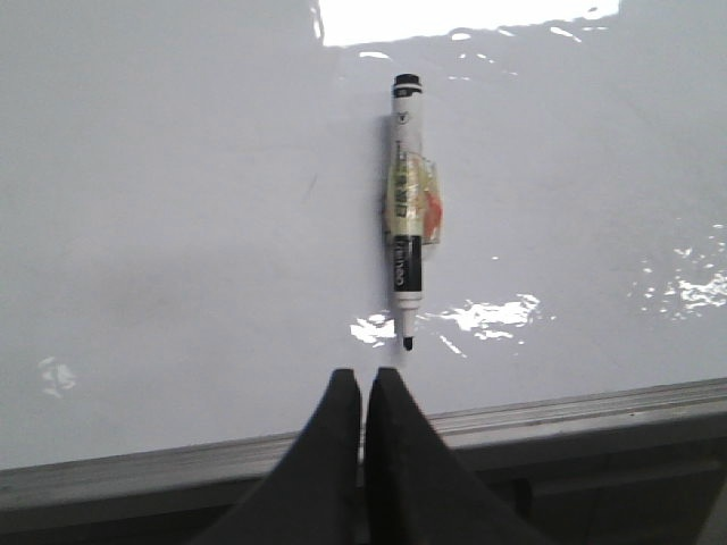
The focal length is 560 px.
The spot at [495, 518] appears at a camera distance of 6.6 centimeters.
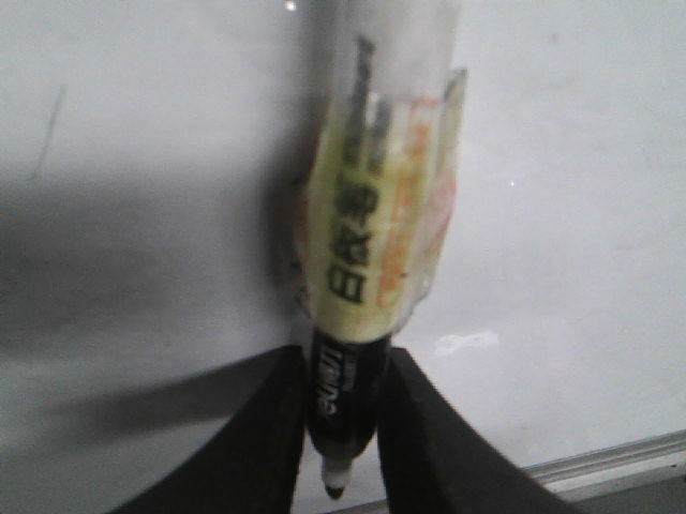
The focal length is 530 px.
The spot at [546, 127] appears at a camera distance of 10.1 centimeters.
